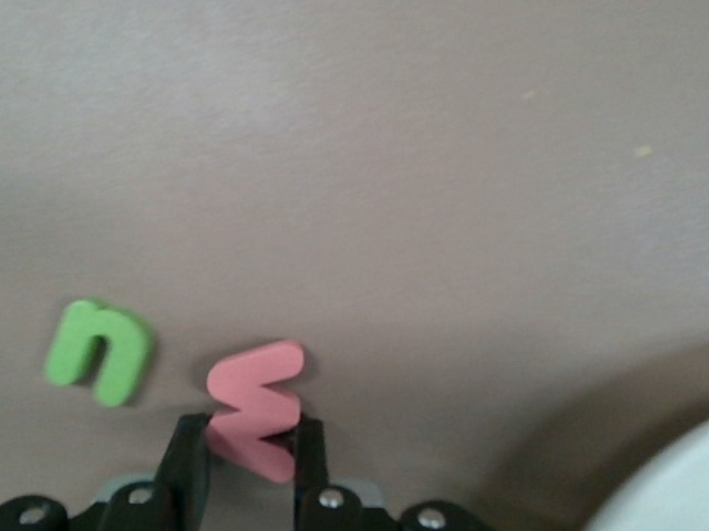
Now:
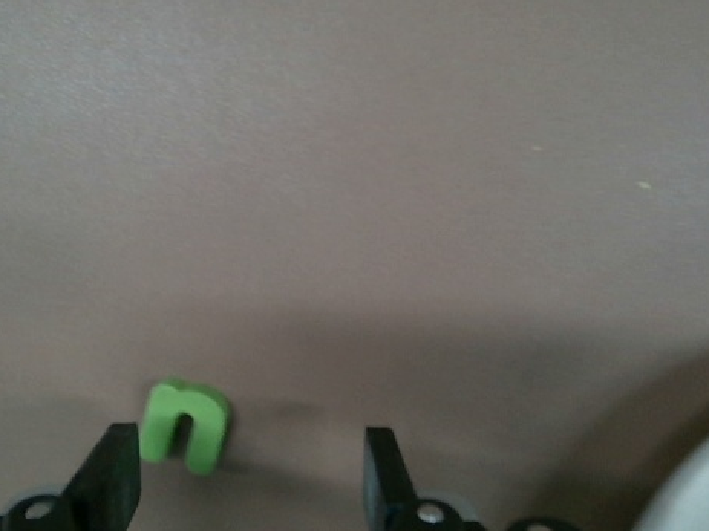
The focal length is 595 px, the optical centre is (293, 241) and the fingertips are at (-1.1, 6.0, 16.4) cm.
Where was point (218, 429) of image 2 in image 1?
[136, 358]
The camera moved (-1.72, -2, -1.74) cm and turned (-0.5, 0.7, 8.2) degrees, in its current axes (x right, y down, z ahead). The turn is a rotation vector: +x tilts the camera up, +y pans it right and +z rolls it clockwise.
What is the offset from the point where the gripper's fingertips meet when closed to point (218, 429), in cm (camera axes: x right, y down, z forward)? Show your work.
In image 1: (136, 358)
Lens distortion: small
With the camera's turn undone = (136, 358) rotated by (0.5, -0.7, -8.2) degrees = (146, 375)
Shift in x = 146 - 218 = -72 px
Pixels from centre = 146 - 293 = -147 px
Depth = (focal length · move right - pixels from centre · move ahead) / shift = (595 · (-1.72) - (-147) · (-1.74)) / (-72) = (-1023.4 - 255.78) / (-72) = -1279.18 / (-72) = 17.8 cm
Right of the camera = (x - centre x) · depth / focal length = (218 - 293) · 17.8 / 595 = -2.2 cm
Down from the camera = (y - centre y) · depth / focal length = (429 - 241) · 17.8 / 595 = 5.6 cm
From the fingertips = (right, down, depth) - fingertips = (-2.2, 5.6, 17.8) - (-1.1, 6.0, 16.4) = (-1.1, -0.4, 1.4) cm
If I closed now, would that point be between the fingertips? maybe
